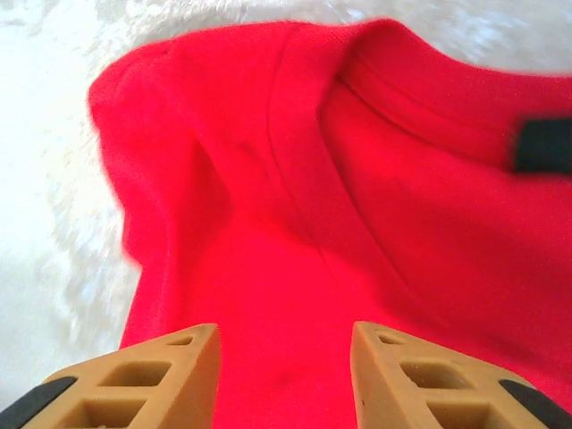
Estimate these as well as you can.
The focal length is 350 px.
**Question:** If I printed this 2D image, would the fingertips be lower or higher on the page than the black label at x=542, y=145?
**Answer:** Lower.

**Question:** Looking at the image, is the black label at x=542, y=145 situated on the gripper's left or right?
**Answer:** Right.

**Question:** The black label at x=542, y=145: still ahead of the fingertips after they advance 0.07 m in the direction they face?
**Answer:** No.

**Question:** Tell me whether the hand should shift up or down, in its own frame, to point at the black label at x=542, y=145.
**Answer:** Up.

